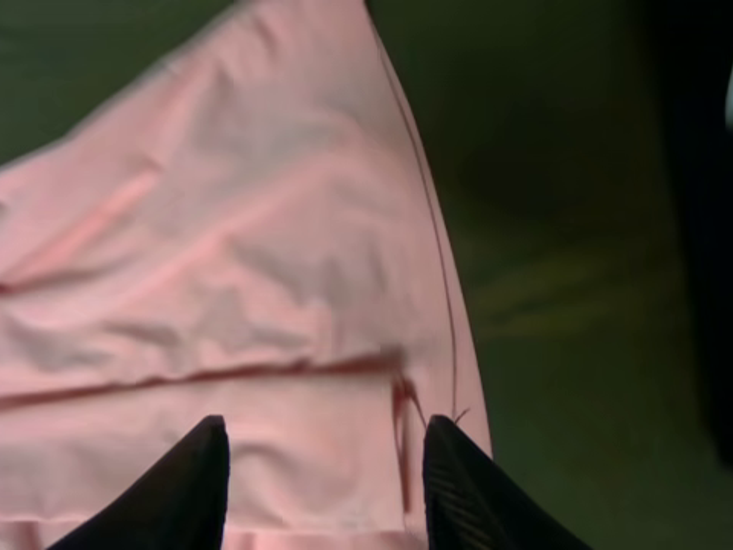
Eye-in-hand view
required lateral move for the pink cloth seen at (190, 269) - left
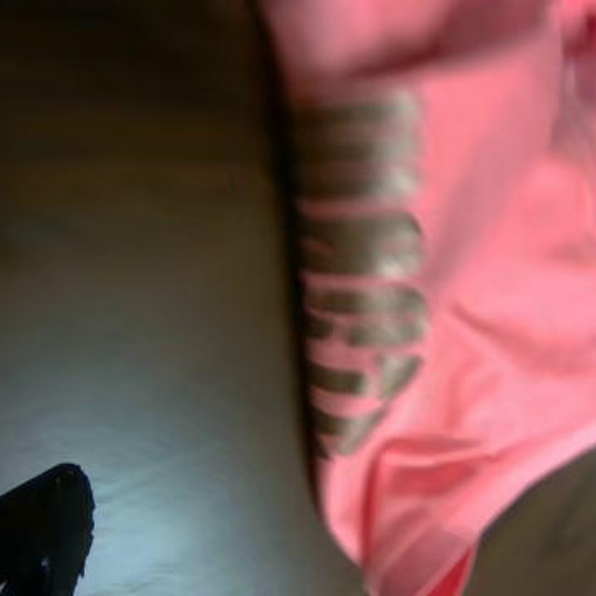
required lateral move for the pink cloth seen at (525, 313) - right
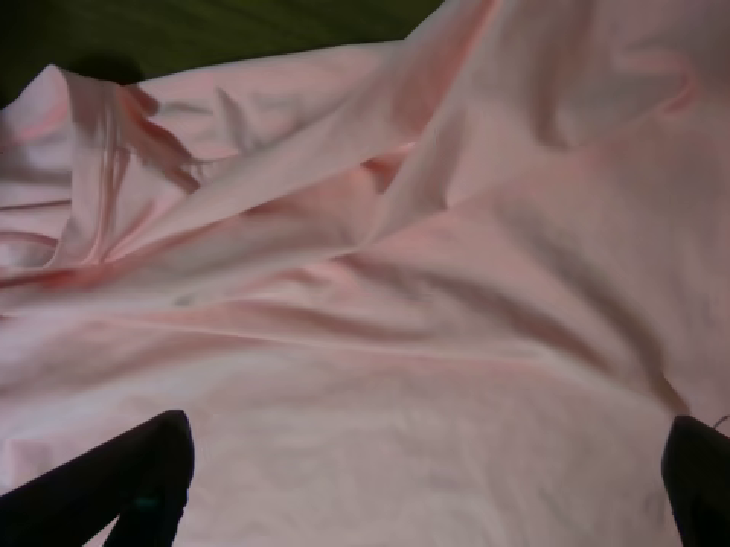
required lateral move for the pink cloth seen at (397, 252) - left
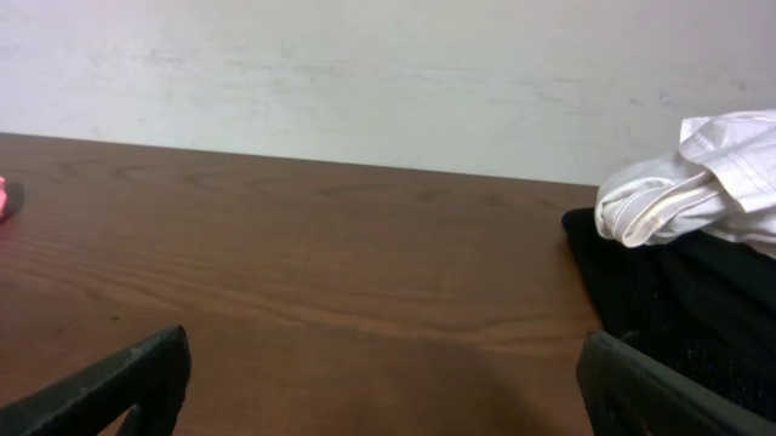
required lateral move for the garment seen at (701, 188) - right
